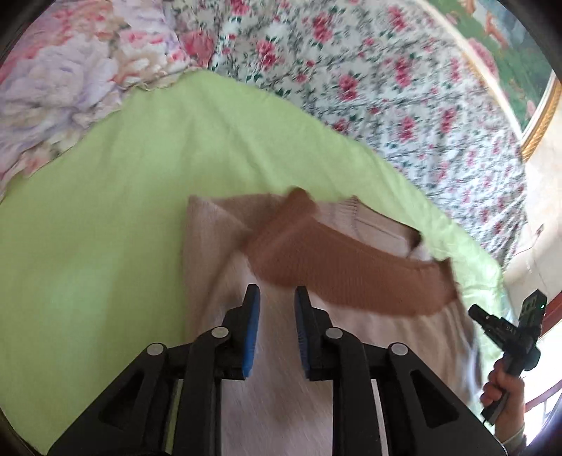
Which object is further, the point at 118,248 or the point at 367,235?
the point at 367,235

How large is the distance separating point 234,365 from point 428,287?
0.303 m

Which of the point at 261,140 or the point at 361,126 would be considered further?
the point at 361,126

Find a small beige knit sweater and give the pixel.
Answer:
[298,368]

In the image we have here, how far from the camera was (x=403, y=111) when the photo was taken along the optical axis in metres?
0.295

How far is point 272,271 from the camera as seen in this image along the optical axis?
5.87 inches

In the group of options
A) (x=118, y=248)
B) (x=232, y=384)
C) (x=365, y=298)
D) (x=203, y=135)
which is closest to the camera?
(x=232, y=384)

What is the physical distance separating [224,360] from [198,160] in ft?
0.633

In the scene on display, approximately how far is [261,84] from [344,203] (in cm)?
25.2

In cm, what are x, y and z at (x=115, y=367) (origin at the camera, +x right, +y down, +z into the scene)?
(-9.6, 7.8, 8.4)

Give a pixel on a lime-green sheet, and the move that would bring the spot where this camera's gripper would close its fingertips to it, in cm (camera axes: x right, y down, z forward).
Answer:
(122, 218), offset (-12.1, -4.9, 0.9)

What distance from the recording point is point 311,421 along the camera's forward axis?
87 mm

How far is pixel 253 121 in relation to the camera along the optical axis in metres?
0.264

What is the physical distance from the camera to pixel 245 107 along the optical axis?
0.270m

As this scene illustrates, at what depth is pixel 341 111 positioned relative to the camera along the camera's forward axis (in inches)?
12.75

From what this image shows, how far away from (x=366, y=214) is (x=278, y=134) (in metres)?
0.160

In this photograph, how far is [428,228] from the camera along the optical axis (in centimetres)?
36.9

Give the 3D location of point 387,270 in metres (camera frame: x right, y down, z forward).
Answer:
(0.119, 0.037, 0.209)

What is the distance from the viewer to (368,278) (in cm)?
18.5
